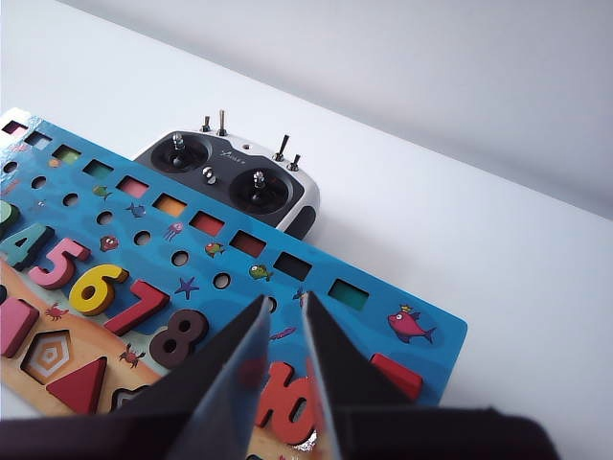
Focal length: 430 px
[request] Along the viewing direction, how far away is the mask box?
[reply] No mask box in view, so I can't say.
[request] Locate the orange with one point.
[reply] I don't see any orange in this image.
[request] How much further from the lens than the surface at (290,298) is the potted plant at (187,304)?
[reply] I can't tell, because I don't see any potted plant.
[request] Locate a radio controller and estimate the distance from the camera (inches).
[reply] (232,178), 15 inches
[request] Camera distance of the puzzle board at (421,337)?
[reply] That's 11 inches.
